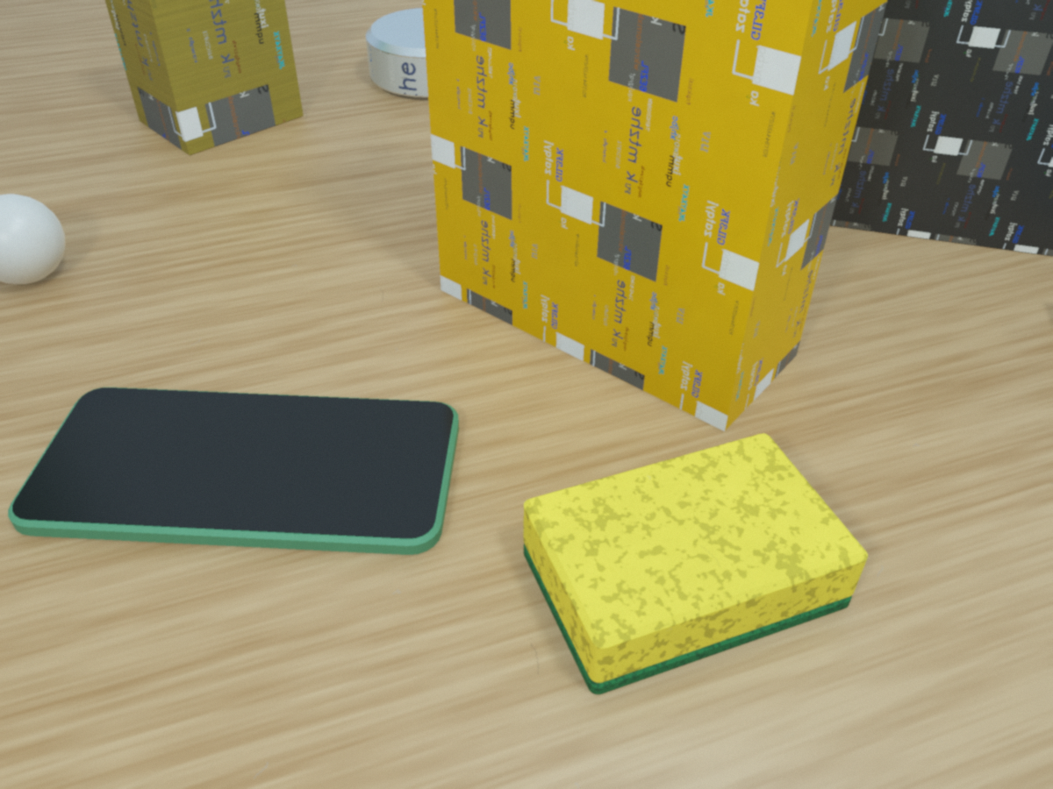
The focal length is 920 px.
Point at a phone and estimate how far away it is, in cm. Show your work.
Position in the image: (245, 472)
Opposite edges: (39, 459), (450, 479)
Apparent size = √((450 - 39)² + (479 - 459)²) = 411 px
Real size ≈ 15.8 cm
Depth = focal length × real size / apparent size = 920 × 15.8 / 411 = 35.4 cm
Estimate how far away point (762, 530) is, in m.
0.302
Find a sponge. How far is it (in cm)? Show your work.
Position in the image: (687, 559)
Opposite edges: (547, 602), (826, 504)
Apparent size = √((826 - 547)² + (602 - 504)²) = 296 px
Real size ≈ 9.9 cm
Depth = focal length × real size / apparent size = 920 × 9.9 / 296 = 30.8 cm
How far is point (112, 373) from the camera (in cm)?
40.4
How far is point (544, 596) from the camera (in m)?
0.314
